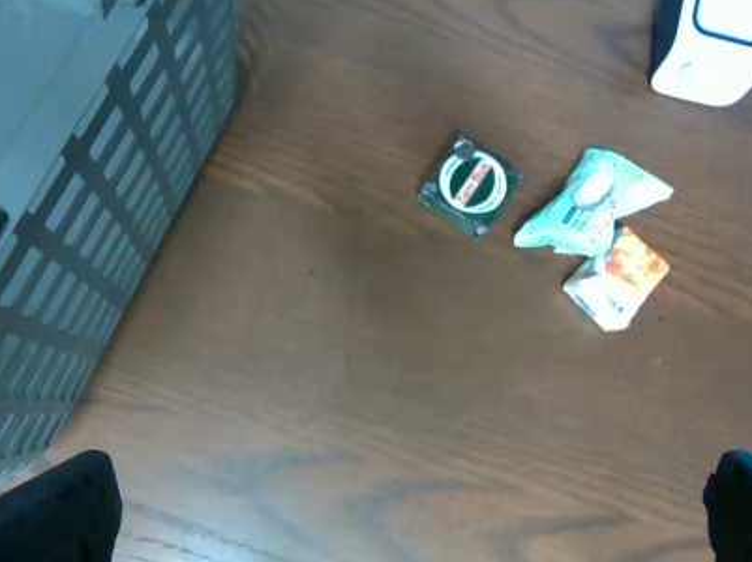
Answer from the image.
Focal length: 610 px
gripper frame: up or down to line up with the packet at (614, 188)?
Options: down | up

down

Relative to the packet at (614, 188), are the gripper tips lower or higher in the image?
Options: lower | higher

lower

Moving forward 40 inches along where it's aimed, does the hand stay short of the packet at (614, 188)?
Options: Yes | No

No

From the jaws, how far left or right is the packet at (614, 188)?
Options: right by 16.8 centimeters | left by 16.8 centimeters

right by 16.8 centimeters

